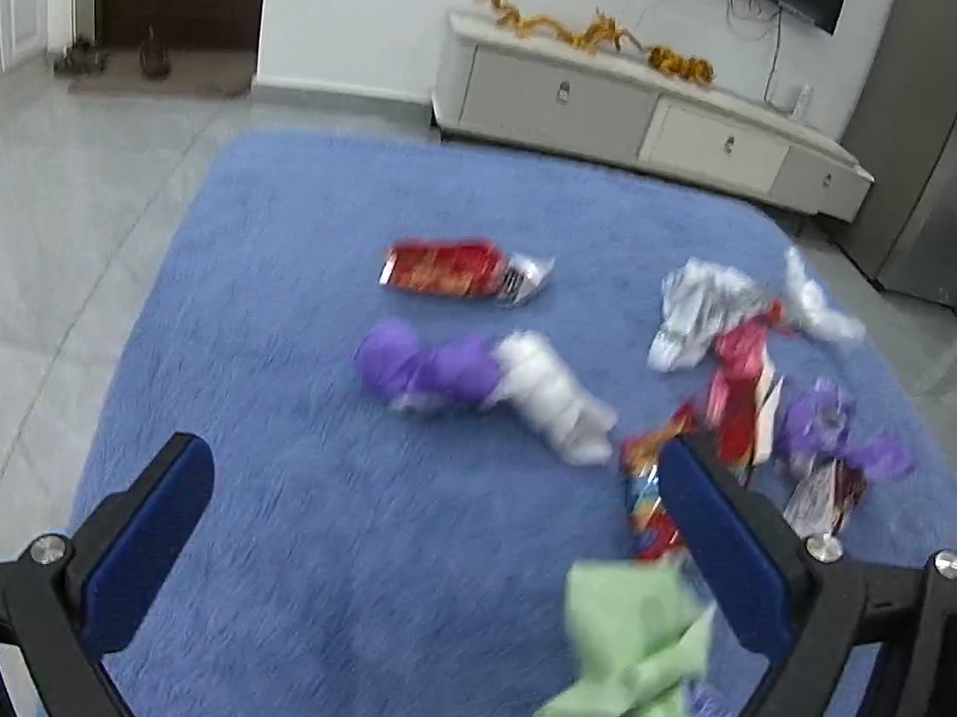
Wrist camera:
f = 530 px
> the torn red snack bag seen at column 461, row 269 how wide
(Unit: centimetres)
Side to side, the width of the torn red snack bag seen at column 461, row 269 is about 3.5 centimeters.
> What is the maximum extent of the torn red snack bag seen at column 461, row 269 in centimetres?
The longest measurement of the torn red snack bag seen at column 461, row 269 is around 10.1 centimeters.
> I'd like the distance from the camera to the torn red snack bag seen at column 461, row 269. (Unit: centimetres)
The distance from the camera to the torn red snack bag seen at column 461, row 269 comes out to 30.6 centimeters.
